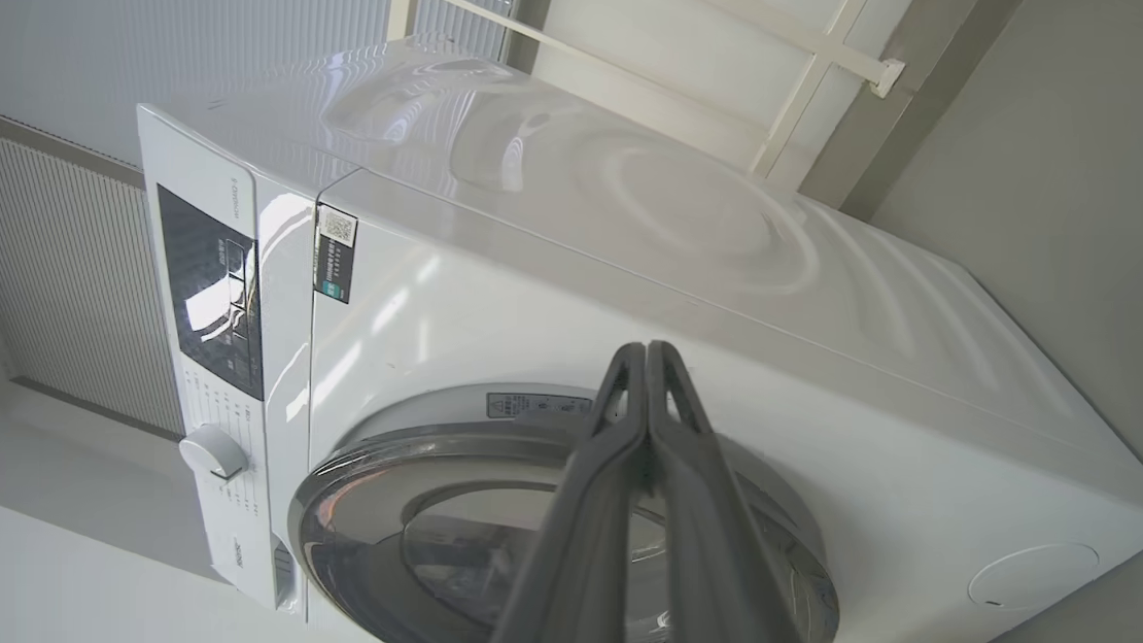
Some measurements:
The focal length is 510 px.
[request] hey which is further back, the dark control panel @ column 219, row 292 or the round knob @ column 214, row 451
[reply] the round knob
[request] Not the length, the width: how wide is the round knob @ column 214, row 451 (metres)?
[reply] 0.054 m
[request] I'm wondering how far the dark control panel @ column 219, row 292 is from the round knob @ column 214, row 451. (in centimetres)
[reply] 17.9 cm
